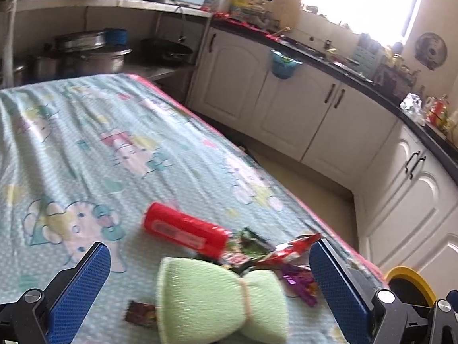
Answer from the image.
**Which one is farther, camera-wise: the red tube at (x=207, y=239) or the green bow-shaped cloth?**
the red tube

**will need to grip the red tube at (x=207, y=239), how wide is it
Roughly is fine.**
~32 millimeters

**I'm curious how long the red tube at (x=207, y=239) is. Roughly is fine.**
~90 millimeters

